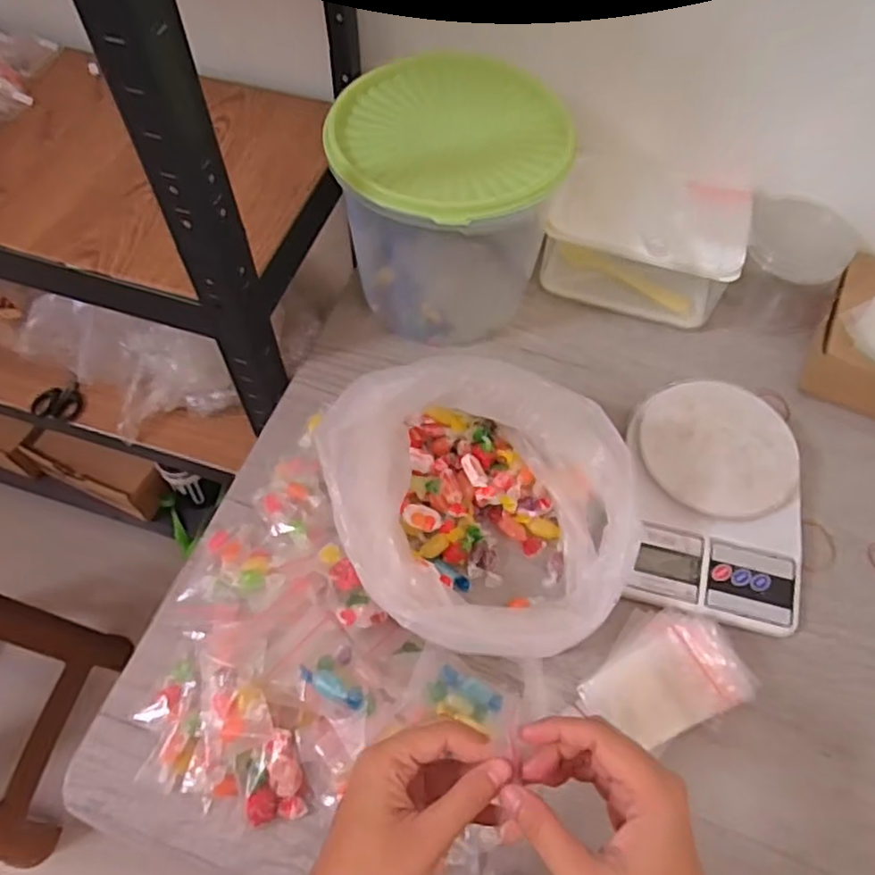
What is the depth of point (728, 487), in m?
0.540
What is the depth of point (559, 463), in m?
0.412
